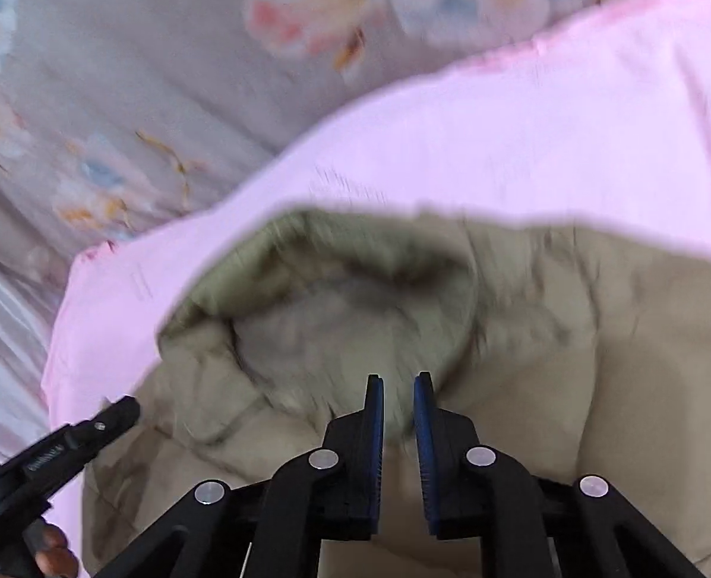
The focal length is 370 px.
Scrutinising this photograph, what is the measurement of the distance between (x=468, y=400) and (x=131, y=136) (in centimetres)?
50.7

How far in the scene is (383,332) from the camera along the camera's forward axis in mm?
200

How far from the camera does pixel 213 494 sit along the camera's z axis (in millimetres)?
66

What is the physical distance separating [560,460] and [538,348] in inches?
2.01

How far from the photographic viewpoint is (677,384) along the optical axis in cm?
8.7

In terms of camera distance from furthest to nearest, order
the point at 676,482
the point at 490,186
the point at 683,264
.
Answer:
the point at 490,186, the point at 683,264, the point at 676,482

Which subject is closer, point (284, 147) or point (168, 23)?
point (168, 23)

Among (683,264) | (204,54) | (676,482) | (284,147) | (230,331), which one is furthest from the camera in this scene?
(284,147)

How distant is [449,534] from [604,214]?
0.631 ft

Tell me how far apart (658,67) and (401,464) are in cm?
37.7

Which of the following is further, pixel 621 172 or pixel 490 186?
pixel 490 186

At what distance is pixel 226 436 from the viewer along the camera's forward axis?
209 millimetres

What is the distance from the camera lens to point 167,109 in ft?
1.238

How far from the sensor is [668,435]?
80 mm

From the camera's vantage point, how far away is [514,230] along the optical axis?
18.3 centimetres

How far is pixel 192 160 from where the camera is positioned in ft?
1.496

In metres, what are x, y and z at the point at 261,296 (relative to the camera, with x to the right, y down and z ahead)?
(-0.064, 0.005, 0.246)

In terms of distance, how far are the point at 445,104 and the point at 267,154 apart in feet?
0.824

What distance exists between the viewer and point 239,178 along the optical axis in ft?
1.609

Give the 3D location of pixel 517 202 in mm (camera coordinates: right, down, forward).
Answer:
(101, -56, 213)

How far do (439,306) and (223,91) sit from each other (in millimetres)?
364

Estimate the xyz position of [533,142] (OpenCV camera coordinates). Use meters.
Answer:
(0.126, -0.108, 0.230)

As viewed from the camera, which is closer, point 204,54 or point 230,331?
point 230,331
